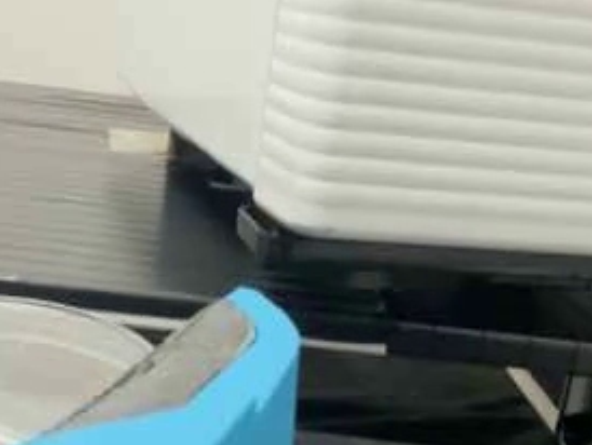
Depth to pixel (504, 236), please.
Somewhere near 293 millimeters.
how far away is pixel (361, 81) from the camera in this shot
268 millimeters or so.
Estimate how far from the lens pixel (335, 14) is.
About 262 millimeters from the camera.
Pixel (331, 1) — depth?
That's 262 millimeters.
